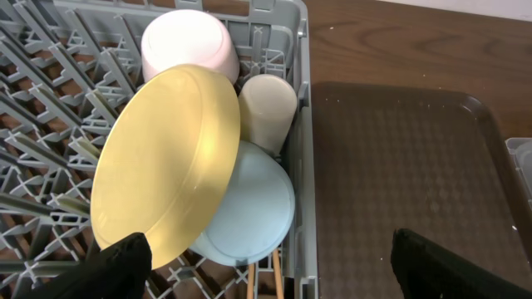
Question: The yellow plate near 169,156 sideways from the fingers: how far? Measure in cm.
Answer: left by 7.1cm

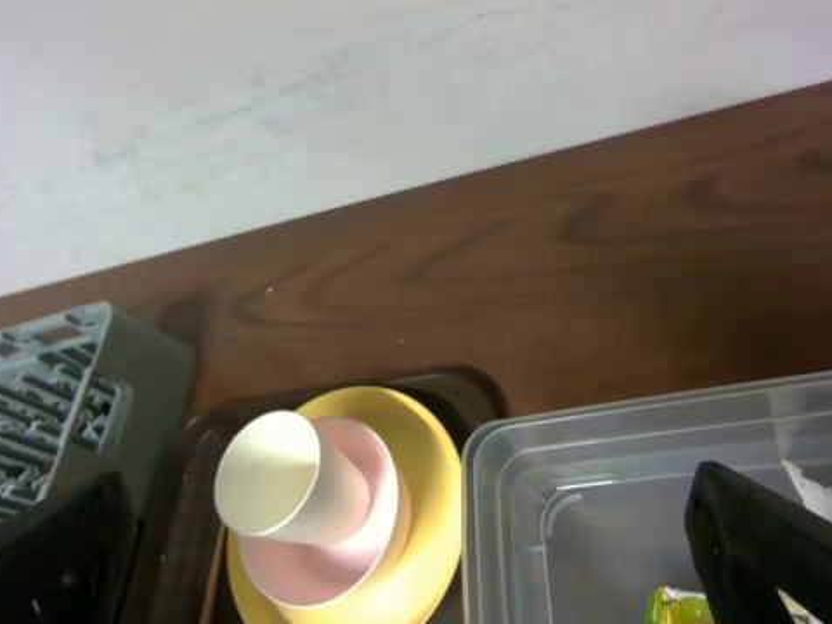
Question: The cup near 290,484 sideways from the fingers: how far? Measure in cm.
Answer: left by 6.7cm

